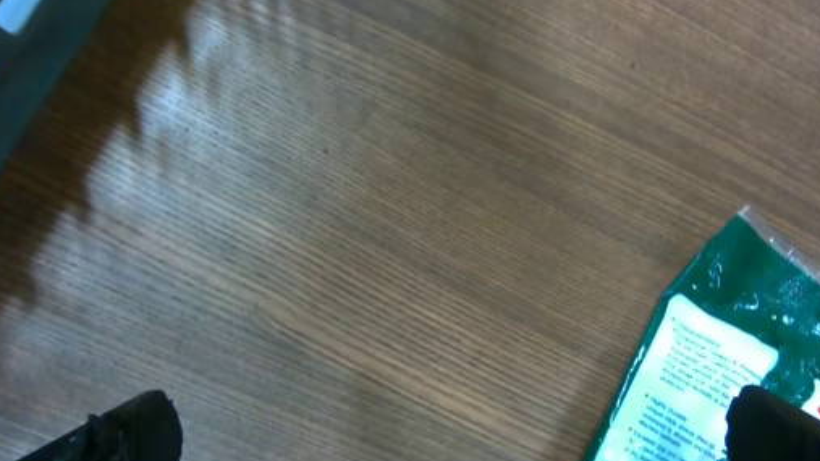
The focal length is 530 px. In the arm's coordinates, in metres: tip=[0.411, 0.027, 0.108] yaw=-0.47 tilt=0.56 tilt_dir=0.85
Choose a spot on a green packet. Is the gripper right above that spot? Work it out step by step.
Green packet: at (760, 322)
Where the gripper would land: (408, 341)
Offset right in the image ≈ 0.152 m
Offset up in the image ≈ 0.007 m
Image right, in the arm's axes = (cos(yaw), sin(yaw)) = (cos(-0.47), sin(-0.47)) = (0.892, -0.453)
Image up, in the arm's axes = (-sin(yaw), cos(yaw)) = (0.453, 0.892)
Move = offset right × image right + offset up × image up = 0.152 × (0.892, -0.453) + 0.007 × (0.453, 0.892) = (0.139, -0.063) m
Target = tip + move = (0.411, 0.027) + (0.139, -0.063) = (0.550, -0.036) m
Distance to move = √(0.139² + (-0.063)²) = 0.153 m
Lined up (within 0.02 m)? 0.153 ≥ 0.02, so no
